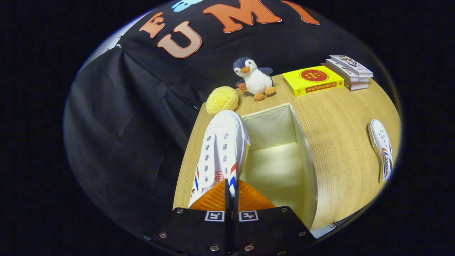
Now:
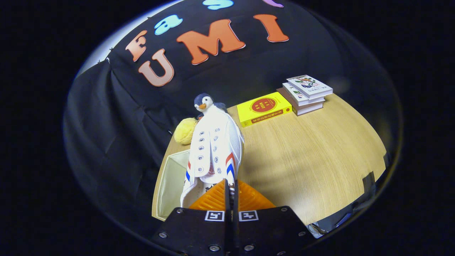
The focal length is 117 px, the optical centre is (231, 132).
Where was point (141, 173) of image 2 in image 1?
[162, 156]
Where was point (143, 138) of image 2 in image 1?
[165, 116]
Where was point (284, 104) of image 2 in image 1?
[336, 77]
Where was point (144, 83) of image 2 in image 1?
[164, 58]
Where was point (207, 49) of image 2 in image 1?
[240, 19]
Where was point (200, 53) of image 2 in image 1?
[233, 22]
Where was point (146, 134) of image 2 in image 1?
[169, 112]
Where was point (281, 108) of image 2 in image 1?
[334, 80]
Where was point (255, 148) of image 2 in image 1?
[316, 119]
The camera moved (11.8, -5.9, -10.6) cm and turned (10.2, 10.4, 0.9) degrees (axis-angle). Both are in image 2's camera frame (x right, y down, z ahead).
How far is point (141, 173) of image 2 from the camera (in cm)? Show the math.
Match in image 1: (162, 156)
Lens distortion: too large to triangulate
Estimated depth ~ 69.9 cm
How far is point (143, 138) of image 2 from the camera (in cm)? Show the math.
Match in image 1: (165, 116)
Lens distortion: too large to triangulate
Estimated depth ~ 82.1 cm
